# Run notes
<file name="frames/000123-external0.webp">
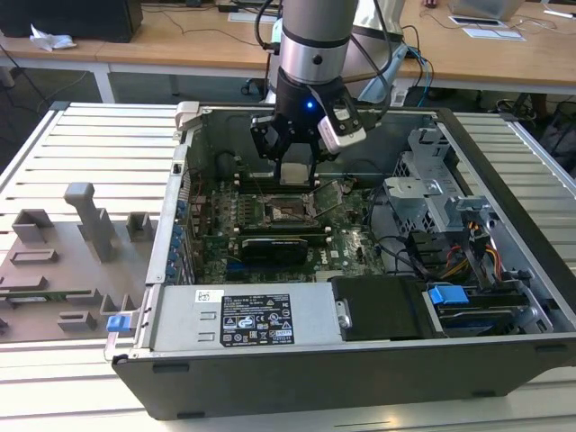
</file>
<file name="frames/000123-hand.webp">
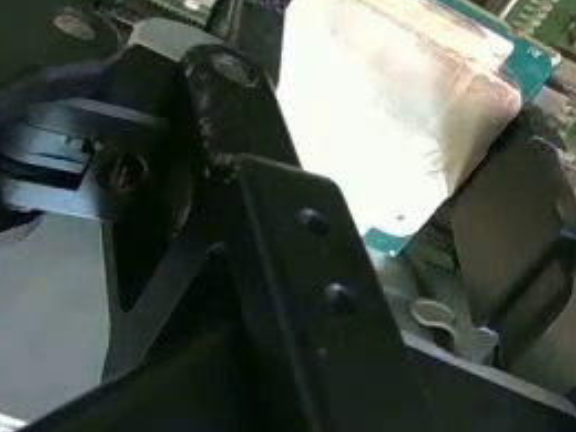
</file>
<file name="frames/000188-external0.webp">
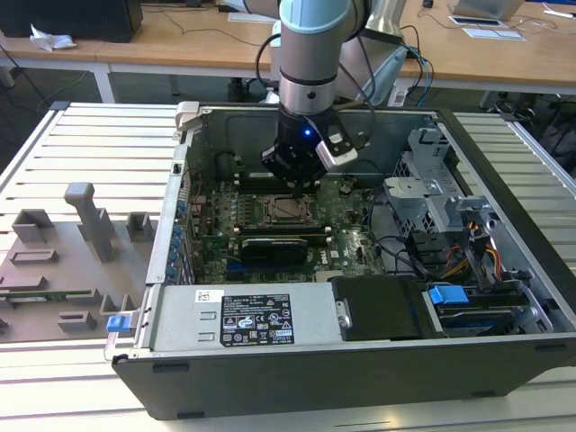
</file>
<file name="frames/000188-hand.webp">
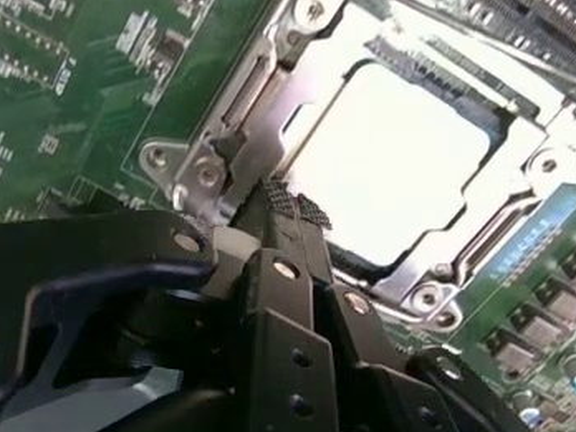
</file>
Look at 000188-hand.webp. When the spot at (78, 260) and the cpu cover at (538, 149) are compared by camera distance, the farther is the cpu cover at (538, 149).
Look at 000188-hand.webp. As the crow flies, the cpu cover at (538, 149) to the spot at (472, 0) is 40mm.
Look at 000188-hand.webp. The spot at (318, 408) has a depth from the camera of 83mm.
